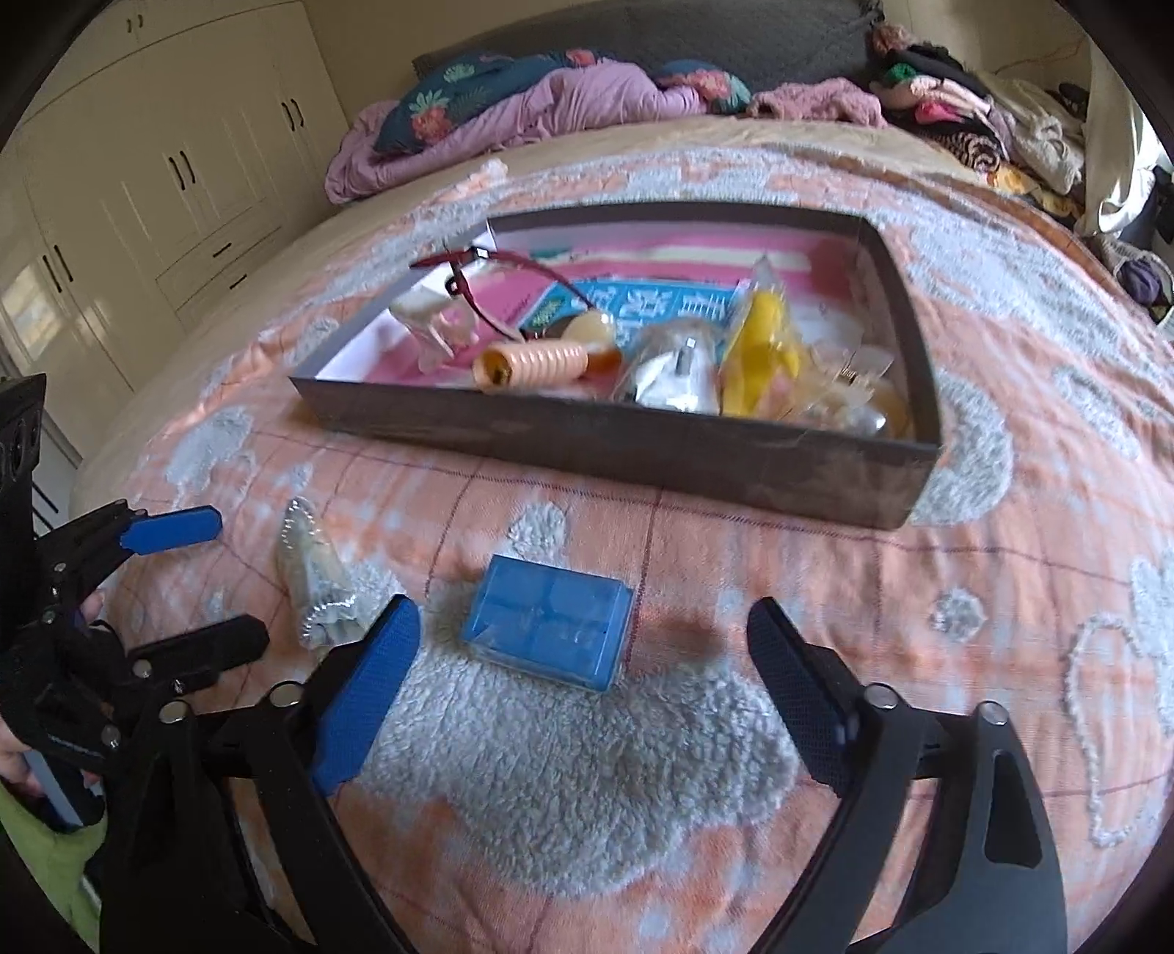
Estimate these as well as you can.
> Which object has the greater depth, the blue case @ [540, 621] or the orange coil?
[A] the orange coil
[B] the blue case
[A]
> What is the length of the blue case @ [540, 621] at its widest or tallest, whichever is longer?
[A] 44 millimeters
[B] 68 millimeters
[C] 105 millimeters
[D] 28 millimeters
[A]
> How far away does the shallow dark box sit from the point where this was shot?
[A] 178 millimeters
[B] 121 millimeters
[B]
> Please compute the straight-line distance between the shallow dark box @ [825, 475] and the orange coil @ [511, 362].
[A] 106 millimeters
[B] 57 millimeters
[A]
